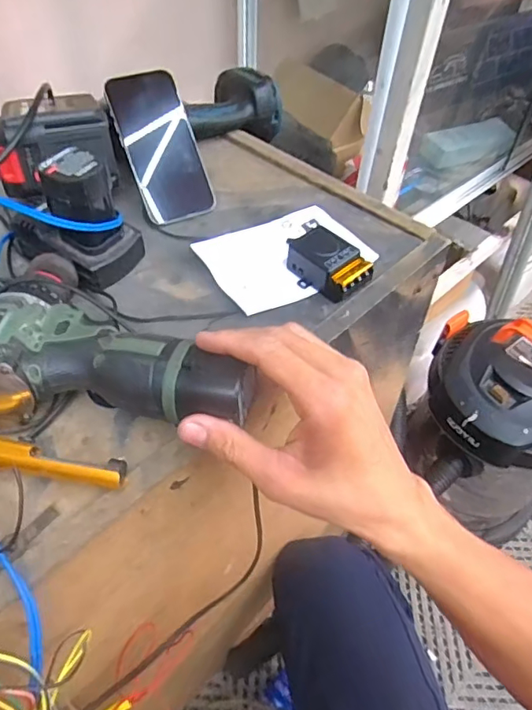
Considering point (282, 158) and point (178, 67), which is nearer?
point (282, 158)

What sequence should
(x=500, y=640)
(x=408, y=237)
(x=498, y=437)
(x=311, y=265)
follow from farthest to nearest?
1. (x=498, y=437)
2. (x=408, y=237)
3. (x=311, y=265)
4. (x=500, y=640)

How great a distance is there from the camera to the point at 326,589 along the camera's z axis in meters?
0.581

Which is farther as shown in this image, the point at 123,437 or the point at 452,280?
the point at 452,280

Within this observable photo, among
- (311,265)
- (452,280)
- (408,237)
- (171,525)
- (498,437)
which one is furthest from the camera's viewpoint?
(452,280)

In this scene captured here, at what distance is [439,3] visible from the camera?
43.6cm

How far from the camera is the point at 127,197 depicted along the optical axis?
20.42 inches

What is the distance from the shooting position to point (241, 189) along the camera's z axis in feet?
1.875

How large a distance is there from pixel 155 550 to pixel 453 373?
0.532m

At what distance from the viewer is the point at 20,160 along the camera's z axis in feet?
1.555

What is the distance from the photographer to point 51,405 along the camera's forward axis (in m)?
0.380

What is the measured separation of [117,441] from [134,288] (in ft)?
0.519

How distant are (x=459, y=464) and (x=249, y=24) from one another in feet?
2.363

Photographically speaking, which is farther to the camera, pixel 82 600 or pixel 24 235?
pixel 24 235

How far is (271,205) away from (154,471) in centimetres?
32.5

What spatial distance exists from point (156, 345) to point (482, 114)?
47.91 inches

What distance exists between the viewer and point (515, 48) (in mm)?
1238

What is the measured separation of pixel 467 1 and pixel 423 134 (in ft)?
0.861

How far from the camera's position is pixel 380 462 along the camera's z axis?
12.32 inches

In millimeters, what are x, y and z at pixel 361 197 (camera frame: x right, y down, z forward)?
(100, -164, 549)

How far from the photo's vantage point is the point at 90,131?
1.602 ft

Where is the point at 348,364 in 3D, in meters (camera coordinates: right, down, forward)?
(0.049, 0.006, 0.315)

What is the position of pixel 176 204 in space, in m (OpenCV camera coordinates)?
(-0.090, -0.151, 0.529)
